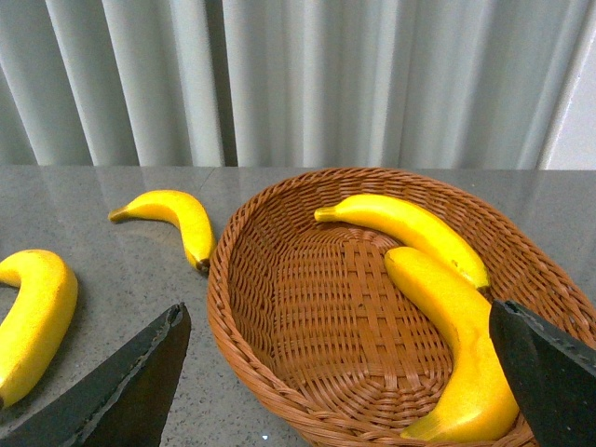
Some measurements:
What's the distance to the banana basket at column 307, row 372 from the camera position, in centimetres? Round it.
around 26 cm
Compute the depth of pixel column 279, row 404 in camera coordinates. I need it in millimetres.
around 176 mm
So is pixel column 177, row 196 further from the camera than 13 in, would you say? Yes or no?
yes
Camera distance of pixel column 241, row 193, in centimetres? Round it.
around 55 cm
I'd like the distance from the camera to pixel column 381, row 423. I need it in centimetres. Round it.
around 23 cm
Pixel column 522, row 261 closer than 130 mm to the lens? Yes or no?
no
